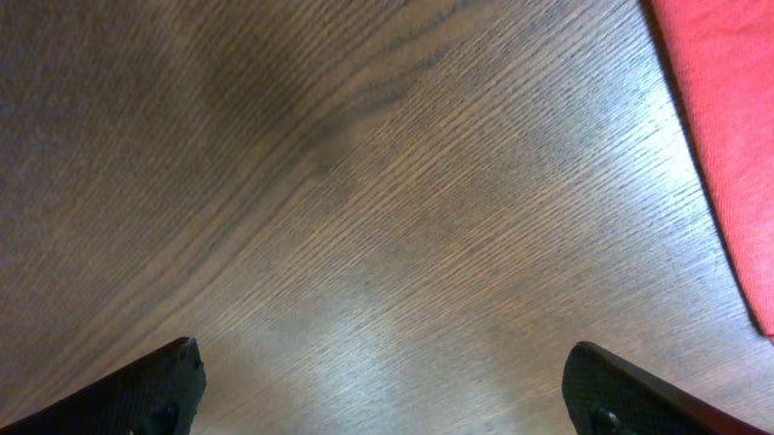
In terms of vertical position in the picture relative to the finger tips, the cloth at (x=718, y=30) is further up.
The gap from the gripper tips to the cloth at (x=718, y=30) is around 5.7 inches.
